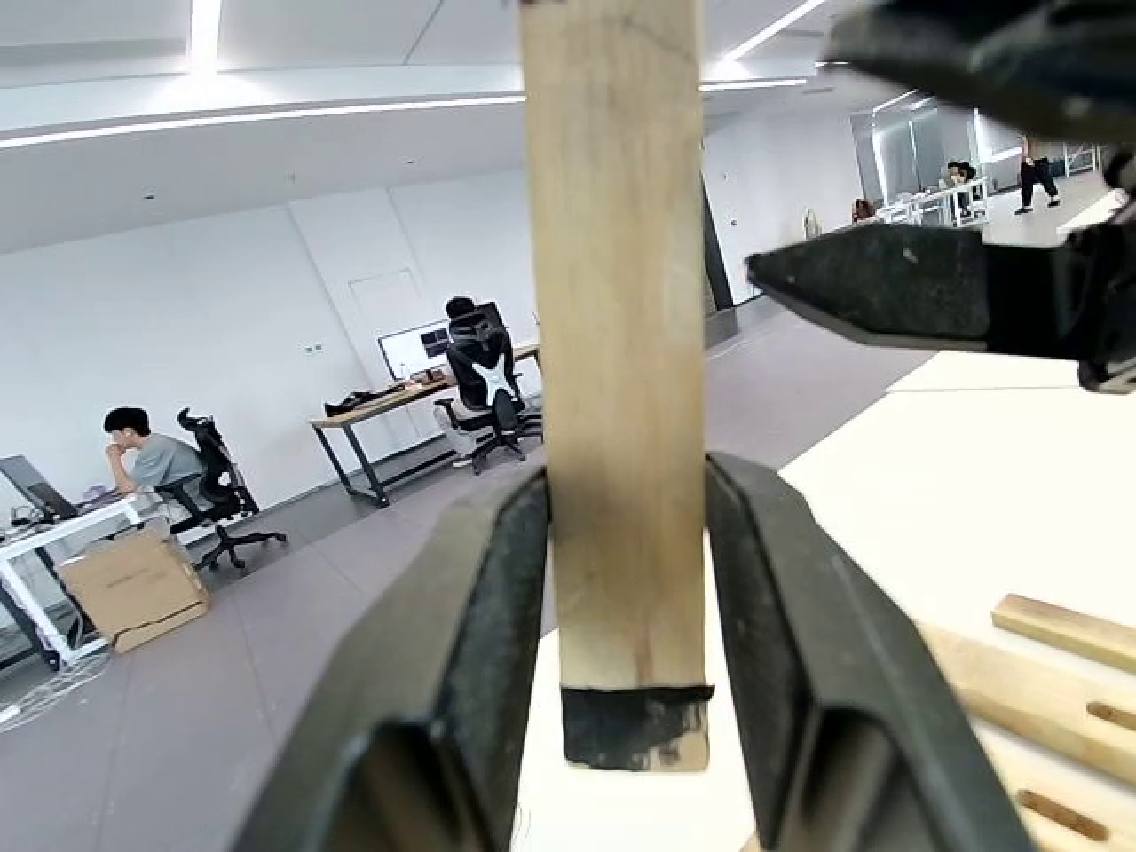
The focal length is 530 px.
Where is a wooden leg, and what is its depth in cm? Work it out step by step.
Position in the image: (613, 107)
Edge pixels: (545, 386), (701, 383)
Span in the image = √((701 - 545)² + (386 - 383)²) = 156 px
Real span ≈ 2.7 cm
Depth = focal length × real span / span in the image = 530 × 2.7 / 156 = 9.2 cm
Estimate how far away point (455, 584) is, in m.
0.06
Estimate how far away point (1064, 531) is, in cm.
39.0
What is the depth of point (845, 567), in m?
0.07
